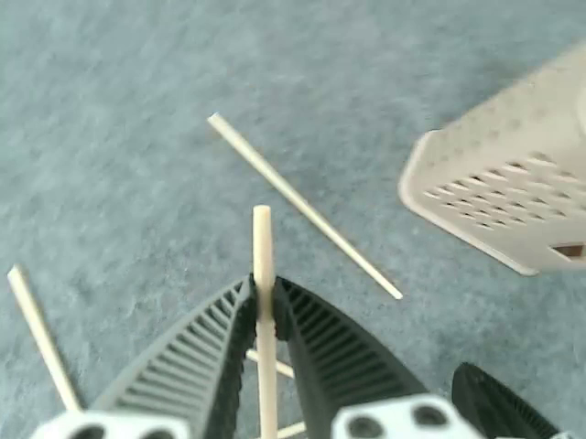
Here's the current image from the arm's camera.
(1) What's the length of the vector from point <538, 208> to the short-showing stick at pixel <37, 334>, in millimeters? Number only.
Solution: 313
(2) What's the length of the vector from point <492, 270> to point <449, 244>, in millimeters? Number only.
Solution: 44
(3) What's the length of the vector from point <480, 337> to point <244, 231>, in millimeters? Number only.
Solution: 207
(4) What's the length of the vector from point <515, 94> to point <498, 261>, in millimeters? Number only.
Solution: 158
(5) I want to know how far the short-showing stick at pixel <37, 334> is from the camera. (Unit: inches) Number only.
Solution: 9.9
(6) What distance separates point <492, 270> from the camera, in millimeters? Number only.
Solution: 344
